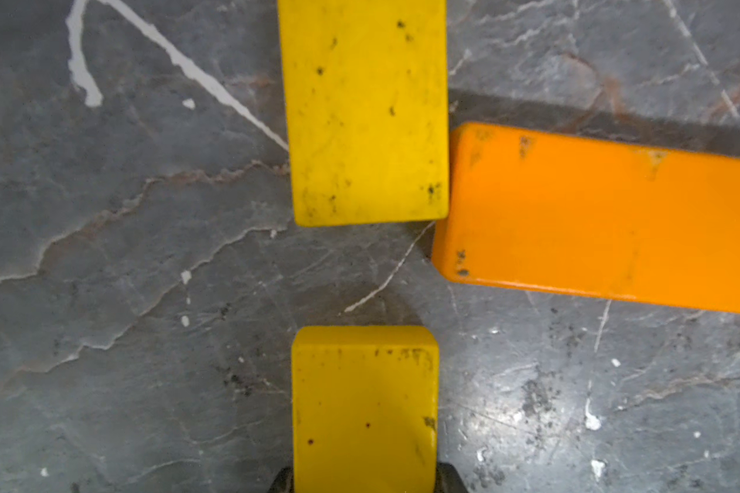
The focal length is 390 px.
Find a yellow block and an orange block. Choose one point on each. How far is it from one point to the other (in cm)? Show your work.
Yellow block: at (366, 371), depth: about 7.2 cm
Orange block: at (586, 217), depth: about 7.5 cm
Offset across the image: about 5.0 cm
Depth offset = 7.5 - 7.2 = 0.3 cm
Total distance = sqrt(offset across the image^2 + depth offset^2) = sqrt(5.0^2 + 0.3^2) = 5.0 cm
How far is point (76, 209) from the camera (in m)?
0.09
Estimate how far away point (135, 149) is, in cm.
8.4
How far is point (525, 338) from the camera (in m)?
0.09
